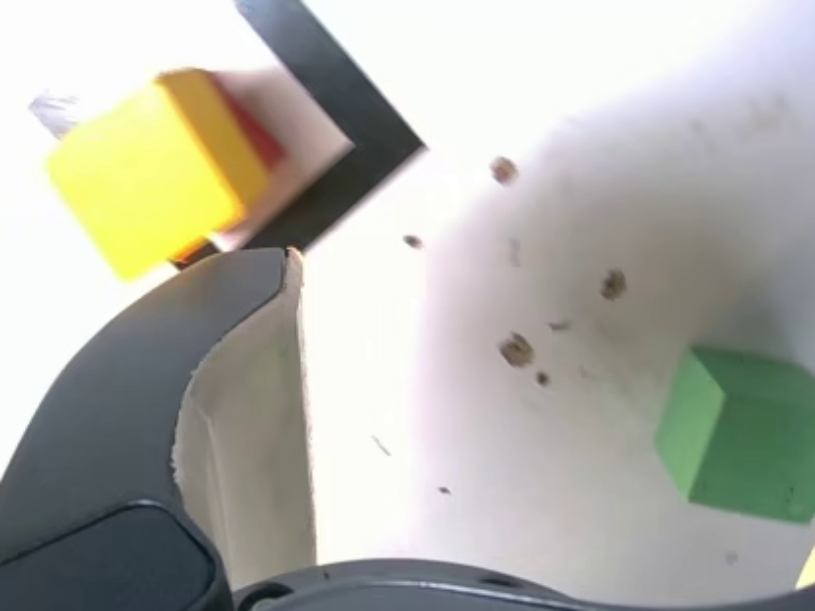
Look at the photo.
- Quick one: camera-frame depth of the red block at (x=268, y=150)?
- It's about 26.6 cm away.
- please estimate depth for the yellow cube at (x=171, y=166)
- Its depth is about 18.9 cm.
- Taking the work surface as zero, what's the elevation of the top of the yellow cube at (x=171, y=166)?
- Its top is 8.3 cm up.
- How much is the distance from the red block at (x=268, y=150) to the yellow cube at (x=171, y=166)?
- About 8.3 cm apart.
